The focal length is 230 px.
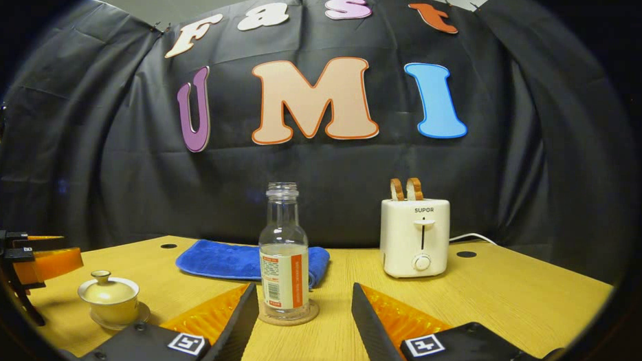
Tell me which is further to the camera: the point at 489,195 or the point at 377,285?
the point at 489,195

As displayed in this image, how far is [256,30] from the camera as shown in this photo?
664mm

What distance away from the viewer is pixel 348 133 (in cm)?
60.2

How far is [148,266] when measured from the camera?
362 millimetres

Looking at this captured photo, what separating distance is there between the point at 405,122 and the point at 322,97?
25.6cm

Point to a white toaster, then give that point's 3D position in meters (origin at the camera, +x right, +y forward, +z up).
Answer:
[416,236], at (0.171, 0.351, -0.111)

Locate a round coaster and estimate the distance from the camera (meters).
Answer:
[288,317], 0.226 meters

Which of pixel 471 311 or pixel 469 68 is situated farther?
pixel 469 68

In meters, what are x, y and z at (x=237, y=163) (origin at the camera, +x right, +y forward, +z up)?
(-0.260, 0.650, 0.061)

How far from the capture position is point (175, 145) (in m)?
0.679

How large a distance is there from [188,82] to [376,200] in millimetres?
861

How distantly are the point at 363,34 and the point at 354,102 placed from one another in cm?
33.7

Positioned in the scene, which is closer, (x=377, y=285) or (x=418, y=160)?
(x=377, y=285)

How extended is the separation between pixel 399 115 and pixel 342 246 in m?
0.466

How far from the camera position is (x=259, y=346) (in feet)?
0.554

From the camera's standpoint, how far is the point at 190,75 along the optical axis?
68.5cm

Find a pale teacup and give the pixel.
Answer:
(109,297)

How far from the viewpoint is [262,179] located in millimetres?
638

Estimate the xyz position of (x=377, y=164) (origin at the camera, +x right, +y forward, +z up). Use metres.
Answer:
(0.156, 0.595, 0.051)

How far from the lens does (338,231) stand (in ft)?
2.022
